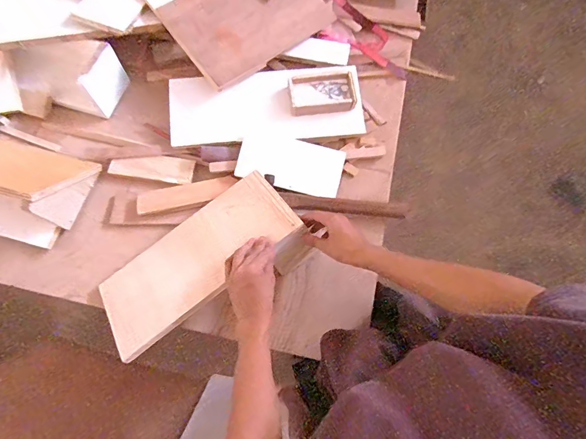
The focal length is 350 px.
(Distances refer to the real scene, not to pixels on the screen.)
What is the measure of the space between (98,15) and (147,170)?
13.29 inches

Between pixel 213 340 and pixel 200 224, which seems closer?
pixel 213 340

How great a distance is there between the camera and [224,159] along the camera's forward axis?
2.573 feet

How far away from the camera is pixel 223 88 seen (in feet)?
2.558

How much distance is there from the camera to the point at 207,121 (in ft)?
2.534

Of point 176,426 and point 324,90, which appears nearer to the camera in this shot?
point 176,426

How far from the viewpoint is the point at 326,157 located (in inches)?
29.98

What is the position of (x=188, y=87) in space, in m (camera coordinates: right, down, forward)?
(-0.233, -0.296, 0.783)

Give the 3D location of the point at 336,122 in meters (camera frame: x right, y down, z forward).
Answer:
(0.097, -0.217, 0.785)

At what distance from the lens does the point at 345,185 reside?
779 millimetres

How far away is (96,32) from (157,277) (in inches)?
21.35

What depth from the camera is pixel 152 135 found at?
80.8cm

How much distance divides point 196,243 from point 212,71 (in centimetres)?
37.9

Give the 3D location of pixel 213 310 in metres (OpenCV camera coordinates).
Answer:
(-0.148, 0.170, 0.651)

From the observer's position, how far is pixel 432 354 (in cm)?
38.9

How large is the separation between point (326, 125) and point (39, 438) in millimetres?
730

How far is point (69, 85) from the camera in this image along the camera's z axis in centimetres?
81.6

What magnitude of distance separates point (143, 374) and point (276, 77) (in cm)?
64.3

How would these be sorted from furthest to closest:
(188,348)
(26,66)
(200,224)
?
(26,66) → (200,224) → (188,348)

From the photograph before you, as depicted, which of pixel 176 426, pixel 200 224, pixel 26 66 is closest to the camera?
pixel 176 426

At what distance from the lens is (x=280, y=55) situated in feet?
2.665

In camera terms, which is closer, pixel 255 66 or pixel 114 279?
pixel 114 279

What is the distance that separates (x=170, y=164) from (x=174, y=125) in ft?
0.285
